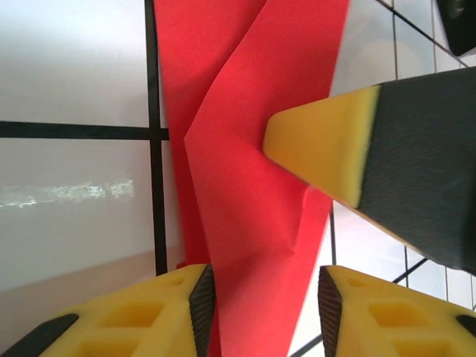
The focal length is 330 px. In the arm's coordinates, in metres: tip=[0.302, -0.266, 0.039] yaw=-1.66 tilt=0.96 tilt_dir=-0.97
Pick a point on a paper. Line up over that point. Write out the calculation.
Paper: at (248, 168)
Where the gripper would land: (209, 265)
Error right in the picture ~ 0.015 m
Error up in the picture ~ 0.034 m
Picture right, in the arm's axes = (cos(yaw), sin(yaw)) = (cos(-1.66), sin(-1.66)) = (-0.089, -0.996)
Picture up, in the arm's axes = (-sin(yaw), cos(yaw)) = (0.996, -0.089)
Move = error right * picture right + error up * picture up = 0.015 * (-0.089, -0.996) + 0.034 * (0.996, -0.089) = (0.033, -0.018) m
Target = tip + move = (0.302, -0.266) + (0.033, -0.018) = (0.335, -0.284) m
Length of the move = sqrt(0.033**2 + (-0.018)**2) = 0.038 m
Lined up to begin with (within 0.02 m)? 0.038 >= 0.02, so no
